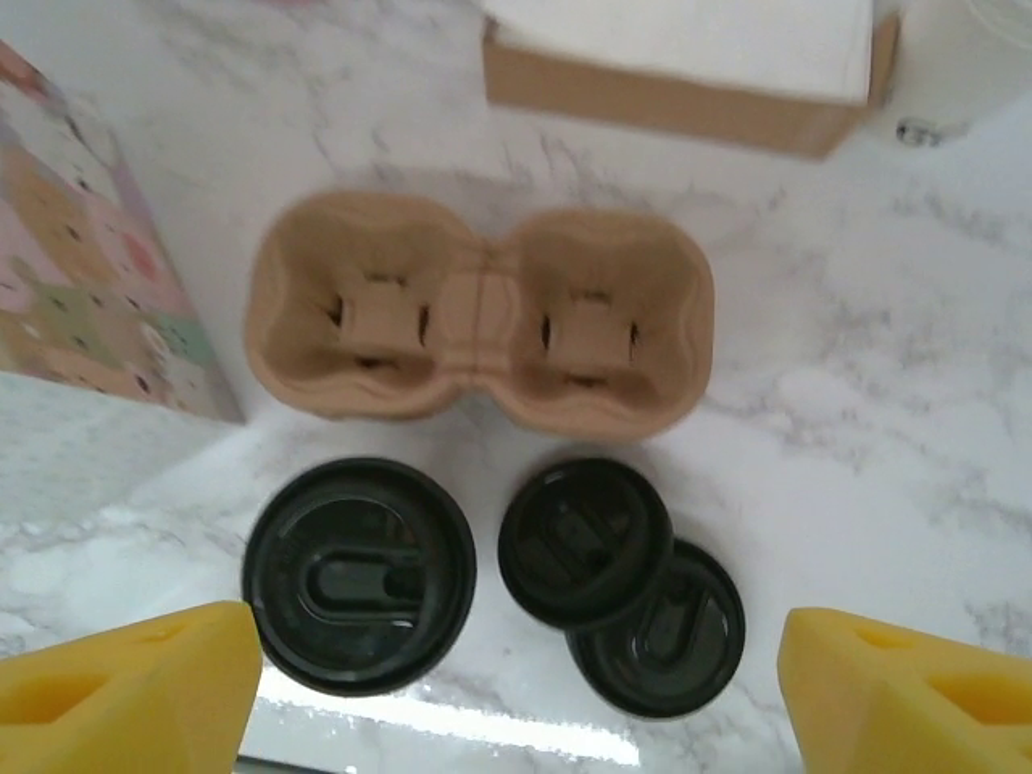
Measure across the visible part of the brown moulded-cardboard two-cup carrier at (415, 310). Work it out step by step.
Actual span ≈ 21.3 cm
Endpoints: (250, 298), (712, 333)
Span in pixels = √((712 - 250)² + (333 - 298)²) = 463 px
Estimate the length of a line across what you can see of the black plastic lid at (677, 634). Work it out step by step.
Actual span ≈ 8.2 cm
Endpoints: (606, 697), (733, 585)
Span in pixels = √((733 - 606)² + (697 - 585)²) = 169 px
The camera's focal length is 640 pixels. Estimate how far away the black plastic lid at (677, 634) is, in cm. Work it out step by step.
Depth = focal length · actual span / span in pixels = 640 · 8.2 / 169 = 31.1 cm
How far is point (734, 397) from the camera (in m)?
0.358
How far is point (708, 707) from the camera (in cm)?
33.5
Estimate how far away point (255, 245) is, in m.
0.376
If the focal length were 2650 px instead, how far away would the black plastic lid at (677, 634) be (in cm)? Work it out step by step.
Depth = focal length · actual span / span in pixels = 2650 · 8.2 / 169 = 128.6 cm
